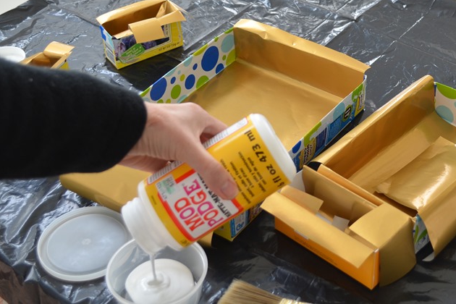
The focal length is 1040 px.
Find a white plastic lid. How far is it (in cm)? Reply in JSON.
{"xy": [81, 243], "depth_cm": 98.4}
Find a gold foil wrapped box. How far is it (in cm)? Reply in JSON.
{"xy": [250, 88], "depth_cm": 116.7}
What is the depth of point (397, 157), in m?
1.078
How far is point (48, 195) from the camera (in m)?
1.044
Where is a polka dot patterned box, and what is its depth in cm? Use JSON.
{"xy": [402, 180], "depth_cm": 105.0}
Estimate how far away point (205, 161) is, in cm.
85.2
